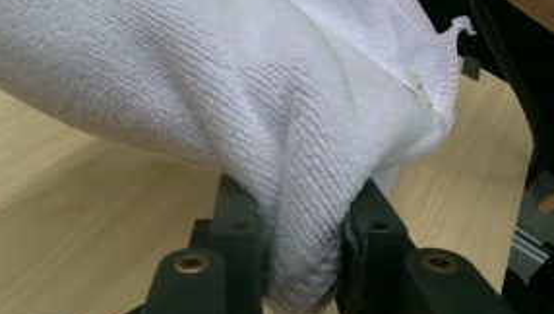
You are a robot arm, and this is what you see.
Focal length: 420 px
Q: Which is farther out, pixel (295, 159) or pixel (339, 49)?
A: Pixel (339, 49).
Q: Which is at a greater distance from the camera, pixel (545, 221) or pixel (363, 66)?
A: Pixel (545, 221).
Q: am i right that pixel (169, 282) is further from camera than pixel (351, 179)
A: No.
